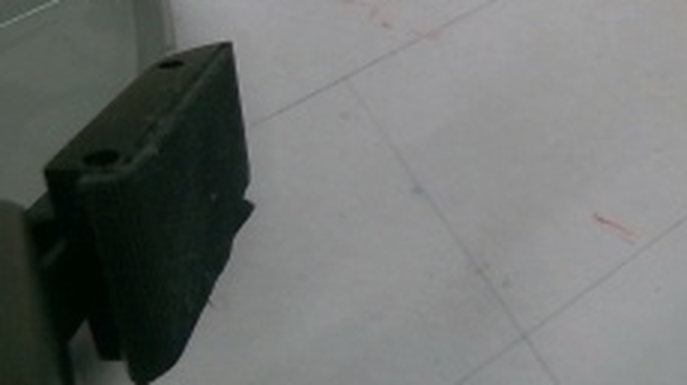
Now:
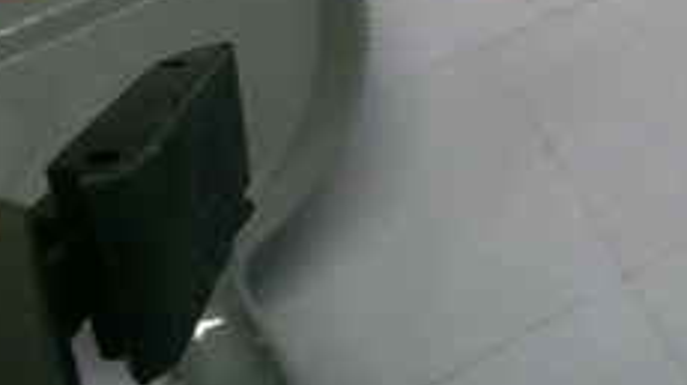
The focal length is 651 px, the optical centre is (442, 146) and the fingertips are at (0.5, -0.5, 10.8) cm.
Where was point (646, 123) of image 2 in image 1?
[533, 152]
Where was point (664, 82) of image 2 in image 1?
[550, 102]
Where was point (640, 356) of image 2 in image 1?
out of view
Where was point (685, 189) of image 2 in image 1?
[585, 224]
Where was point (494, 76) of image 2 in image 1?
[351, 114]
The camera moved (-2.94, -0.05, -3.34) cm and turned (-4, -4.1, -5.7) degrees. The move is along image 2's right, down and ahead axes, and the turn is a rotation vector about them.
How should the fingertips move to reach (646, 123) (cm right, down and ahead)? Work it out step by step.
Same point in image 1: (533, 152)
Lens distortion: small
With the camera's turn undone = (533, 152) rotated by (4, 4.1, 5.7) degrees = (582, 118)
Shift in x = 582 - 646 = -64 px
Pixels from centre = 582 - 442 = 140 px
Depth = (focal length · move right - pixels from centre · move ahead) / shift = (651 · (-2.94) - 140 · (-3.34)) / (-64) = (-1913.94 - (-467.6)) / (-64) = -1446.34 / (-64) = 22.6 cm
Right of the camera = (x - centre x) · depth / focal length = (646 - 442) · 22.6 / 651 = 7.1 cm
Down from the camera = (y - centre y) · depth / focal length = (123 - 146) · 22.6 / 651 = -0.8 cm
Offset = (right, down, depth) - fingertips = (7.1, -0.8, 22.6) - (0.5, -0.5, 10.8) = (6.6, -0.3, 11.8) cm
Between the fingers? no
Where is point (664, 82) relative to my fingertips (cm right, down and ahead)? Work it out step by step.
Same point in image 1: (550, 102)
Lens distortion: small
With the camera's turn undone = (550, 102) rotated by (4, 4.1, 5.7) degrees = (606, 69)
Shift in x = 606 - 664 = -58 px
Pixels from centre = 606 - 442 = 164 px
Depth = (focal length · move right - pixels from centre · move ahead) / shift = (651 · (-2.94) - 164 · (-3.34)) / (-58) = (-1913.94 - (-547.76)) / (-58) = -1366.18 / (-58) = 23.6 cm
Right of the camera = (x - centre x) · depth / focal length = (664 - 442) · 23.6 / 651 = 8.0 cm
Down from the camera = (y - centre y) · depth / focal length = (82 - 146) · 23.6 / 651 = -2.3 cm
Offset = (right, down, depth) - fingertips = (8.0, -2.3, 23.6) - (0.5, -0.5, 10.8) = (7.5, -1.8, 12.8) cm
Between the fingers? no
